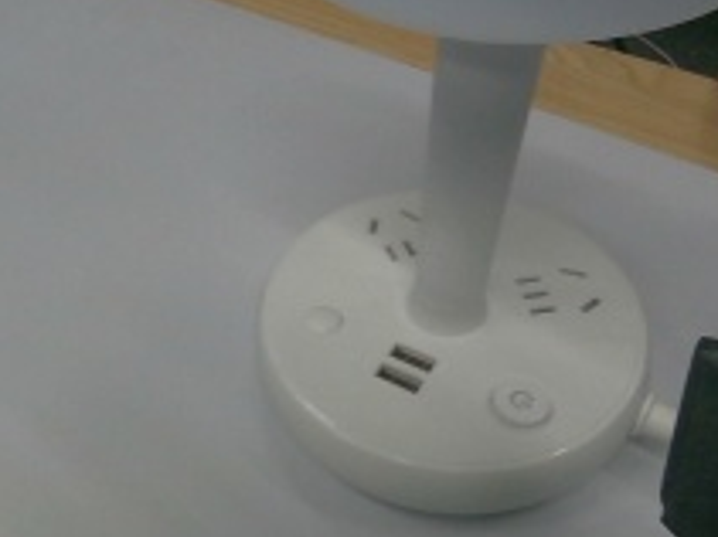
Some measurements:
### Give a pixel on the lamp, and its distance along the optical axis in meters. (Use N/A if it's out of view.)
450,351, 0.223 m

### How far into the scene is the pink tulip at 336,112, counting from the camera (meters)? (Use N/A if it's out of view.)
N/A

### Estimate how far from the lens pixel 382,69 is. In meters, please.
approx. 0.383 m

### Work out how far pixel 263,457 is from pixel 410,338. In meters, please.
approx. 0.059 m

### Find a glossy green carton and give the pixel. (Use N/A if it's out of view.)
N/A

